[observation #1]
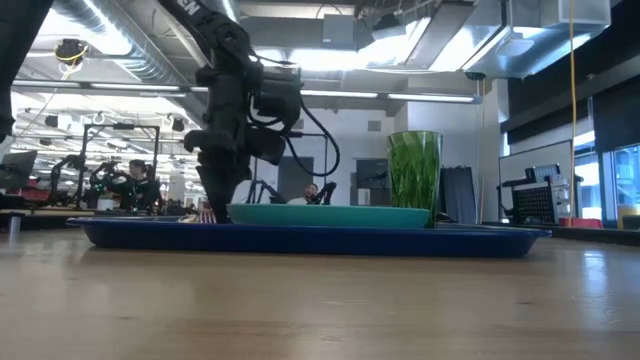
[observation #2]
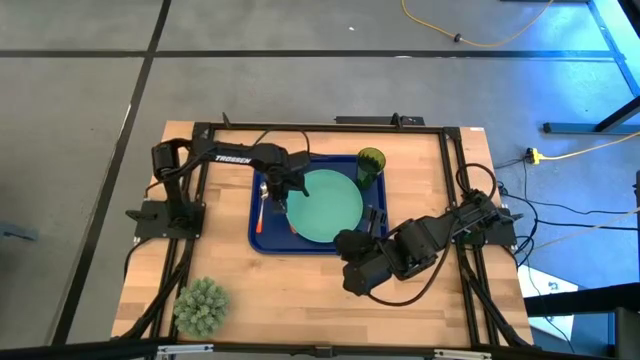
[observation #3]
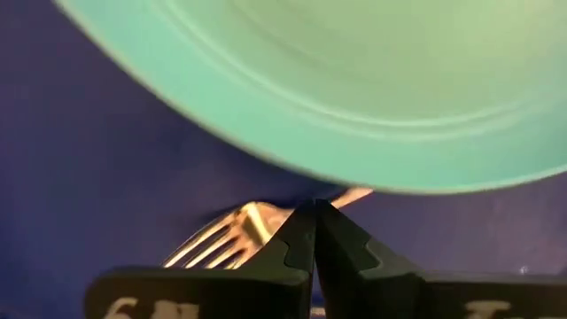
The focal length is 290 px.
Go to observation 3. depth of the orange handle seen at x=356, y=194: 5.1 inches.
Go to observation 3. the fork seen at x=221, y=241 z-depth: 5.0 inches.
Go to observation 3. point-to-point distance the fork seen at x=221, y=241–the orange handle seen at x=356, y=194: 2.5 inches.
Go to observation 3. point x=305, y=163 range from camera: 4.3 inches.
